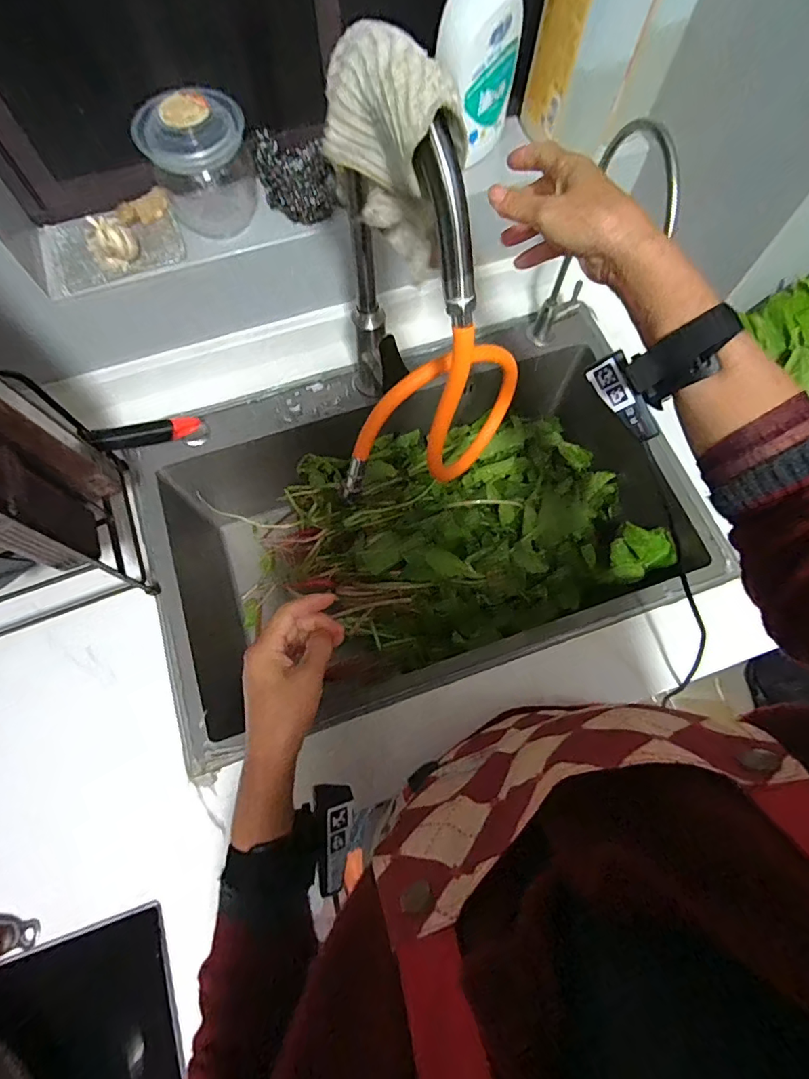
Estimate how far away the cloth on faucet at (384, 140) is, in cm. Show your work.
Endpoints: (364, 19), (421, 278)
Real span ≈ 18.6 cm
Span in pixels = √((421 − 364)² + (278 − 19)²) = 265 px
Focal length ≈ 490 px
Distance from the camera = focal length × real span / span in pixels = 490 × 18.6 / 265 = 34.4 cm
